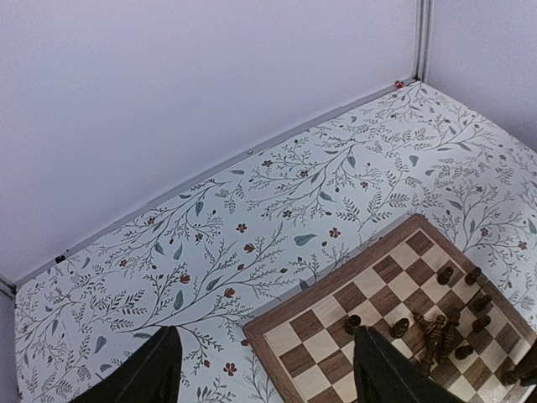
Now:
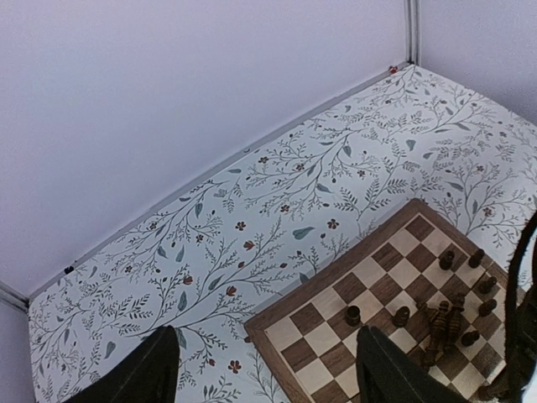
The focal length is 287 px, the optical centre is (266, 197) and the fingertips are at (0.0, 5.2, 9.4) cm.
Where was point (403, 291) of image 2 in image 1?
[401, 303]
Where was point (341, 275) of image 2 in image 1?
[342, 284]
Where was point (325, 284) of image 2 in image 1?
[326, 291]
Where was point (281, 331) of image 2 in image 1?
[280, 336]
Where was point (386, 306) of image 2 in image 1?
[384, 316]
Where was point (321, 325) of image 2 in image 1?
[321, 332]
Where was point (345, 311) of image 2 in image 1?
[344, 320]
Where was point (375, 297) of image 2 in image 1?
[374, 308]
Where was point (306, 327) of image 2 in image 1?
[306, 334]
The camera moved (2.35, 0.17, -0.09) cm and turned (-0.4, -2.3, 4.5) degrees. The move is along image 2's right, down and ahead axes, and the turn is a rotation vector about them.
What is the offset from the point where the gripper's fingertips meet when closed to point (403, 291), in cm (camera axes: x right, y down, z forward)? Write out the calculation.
Same point in image 1: (401, 303)
Lens distortion: too large to triangulate
Depth by eye ~ 28.9 cm
Right of the camera ~ 15.6 cm
Down from the camera ~ 10.7 cm
Offset = (right, down, depth) - fingertips = (15.6, 10.7, 28.9) - (0.0, 5.2, 9.4) = (15.6, 5.5, 19.5) cm
Would closing now pinch that exact spot? no
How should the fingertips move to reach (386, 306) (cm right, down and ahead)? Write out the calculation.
Same point in image 1: (384, 316)
Lens distortion: too large to triangulate
Depth by eye ~ 28.6 cm
Right of the camera ~ 13.5 cm
Down from the camera ~ 12.1 cm
Offset = (right, down, depth) - fingertips = (13.5, 12.1, 28.6) - (0.0, 5.2, 9.4) = (13.5, 6.9, 19.2) cm
Would closing now pinch that exact spot? no
